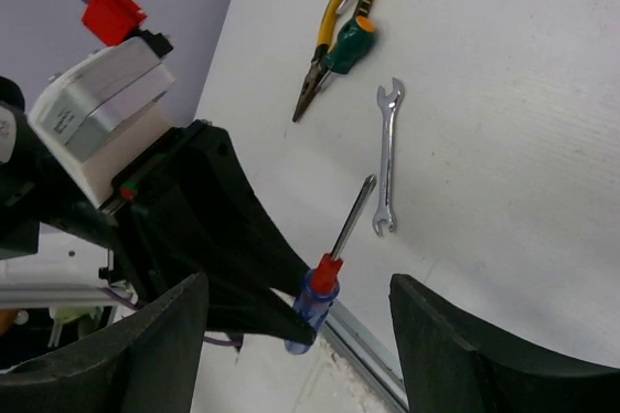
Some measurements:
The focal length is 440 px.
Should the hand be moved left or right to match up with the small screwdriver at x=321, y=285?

The small screwdriver at x=321, y=285 lies to the gripper's right.

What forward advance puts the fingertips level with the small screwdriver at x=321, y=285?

Ignoring sideways offset, the small screwdriver at x=321, y=285 is ahead of the fingertips along the tool axis by 4.2 cm.

